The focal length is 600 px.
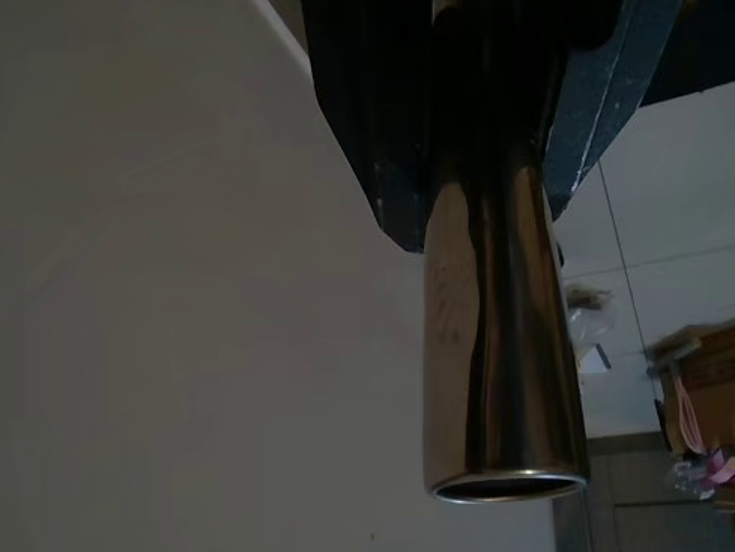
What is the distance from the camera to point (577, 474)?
64mm

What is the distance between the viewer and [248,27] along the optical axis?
2.364 feet

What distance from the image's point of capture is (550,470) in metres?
0.062

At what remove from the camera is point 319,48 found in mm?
68

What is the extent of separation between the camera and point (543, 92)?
7.0 centimetres

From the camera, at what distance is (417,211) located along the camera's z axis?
8.0 cm

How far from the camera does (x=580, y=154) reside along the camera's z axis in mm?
74
